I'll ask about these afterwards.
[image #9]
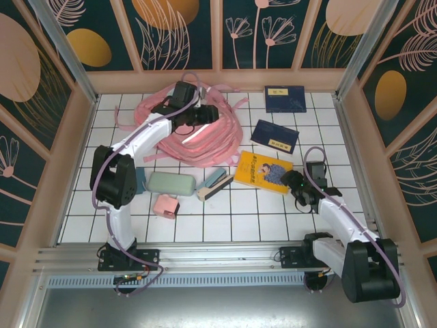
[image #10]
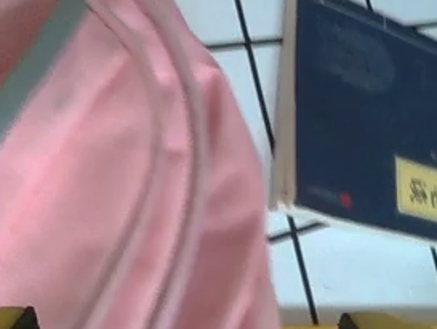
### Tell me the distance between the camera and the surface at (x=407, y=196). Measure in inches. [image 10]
Around 14.4 inches.

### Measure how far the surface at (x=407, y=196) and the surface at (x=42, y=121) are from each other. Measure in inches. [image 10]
Around 9.5 inches.

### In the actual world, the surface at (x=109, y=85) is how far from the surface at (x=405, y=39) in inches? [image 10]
Around 9.8 inches.

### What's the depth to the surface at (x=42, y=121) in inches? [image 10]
Around 7.3 inches.

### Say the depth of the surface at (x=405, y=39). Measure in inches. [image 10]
Around 15.5 inches.

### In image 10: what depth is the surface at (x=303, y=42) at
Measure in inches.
Around 13.5 inches.

